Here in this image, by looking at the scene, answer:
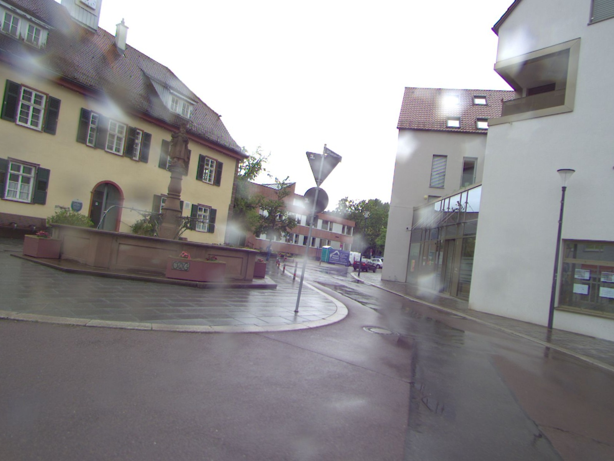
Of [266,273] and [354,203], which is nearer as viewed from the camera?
[266,273]

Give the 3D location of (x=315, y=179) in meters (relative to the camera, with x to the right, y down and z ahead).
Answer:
(0.20, -1.11, 8.61)

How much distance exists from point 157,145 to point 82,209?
540 centimetres

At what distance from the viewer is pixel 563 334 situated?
38.5 ft

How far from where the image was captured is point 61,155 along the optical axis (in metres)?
17.9

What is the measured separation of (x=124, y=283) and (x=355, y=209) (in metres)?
71.6

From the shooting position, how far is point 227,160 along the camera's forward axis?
26.3 meters

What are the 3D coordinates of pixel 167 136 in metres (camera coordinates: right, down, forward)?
(-8.03, -5.21, 22.30)

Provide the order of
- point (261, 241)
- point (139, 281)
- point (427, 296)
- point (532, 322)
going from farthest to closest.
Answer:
point (261, 241) → point (427, 296) → point (532, 322) → point (139, 281)

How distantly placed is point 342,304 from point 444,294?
34.9 feet

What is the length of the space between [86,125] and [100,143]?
3.19 ft

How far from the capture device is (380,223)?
244ft

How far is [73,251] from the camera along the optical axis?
1054 centimetres

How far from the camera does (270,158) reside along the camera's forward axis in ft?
125

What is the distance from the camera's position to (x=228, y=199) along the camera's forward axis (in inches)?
1043

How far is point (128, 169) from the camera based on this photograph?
2046 cm

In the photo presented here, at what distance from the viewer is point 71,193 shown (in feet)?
59.9

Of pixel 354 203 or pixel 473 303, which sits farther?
pixel 354 203

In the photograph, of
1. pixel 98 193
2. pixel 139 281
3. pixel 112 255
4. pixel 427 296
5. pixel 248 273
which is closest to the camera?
pixel 139 281

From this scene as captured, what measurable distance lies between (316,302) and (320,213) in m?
2.96

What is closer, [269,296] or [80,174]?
[269,296]

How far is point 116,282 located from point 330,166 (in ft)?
18.5

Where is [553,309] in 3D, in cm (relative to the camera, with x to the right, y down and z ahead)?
(787, 241, 1173)
